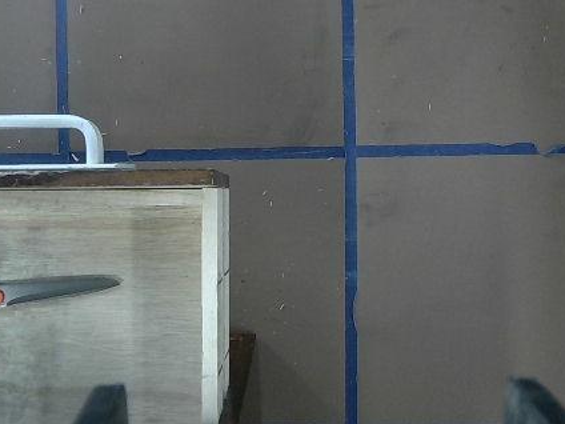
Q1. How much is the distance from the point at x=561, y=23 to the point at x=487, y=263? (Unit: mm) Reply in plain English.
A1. distance from the point at x=561, y=23 to the point at x=487, y=263 is roughly 208 millimeters

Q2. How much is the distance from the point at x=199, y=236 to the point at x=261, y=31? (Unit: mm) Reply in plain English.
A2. distance from the point at x=199, y=236 to the point at x=261, y=31 is roughly 201 millimeters

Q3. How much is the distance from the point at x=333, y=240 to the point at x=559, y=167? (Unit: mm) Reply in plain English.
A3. distance from the point at x=333, y=240 to the point at x=559, y=167 is roughly 196 millimeters

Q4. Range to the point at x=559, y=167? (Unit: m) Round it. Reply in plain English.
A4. Measured from the camera, the point at x=559, y=167 is 0.52 meters away.

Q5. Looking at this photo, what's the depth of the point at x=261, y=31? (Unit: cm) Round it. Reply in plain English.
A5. Seen from the camera, the point at x=261, y=31 lies at a depth of 51 centimeters.

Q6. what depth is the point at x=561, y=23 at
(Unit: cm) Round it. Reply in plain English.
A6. The camera sees the point at x=561, y=23 at a depth of 51 centimeters.

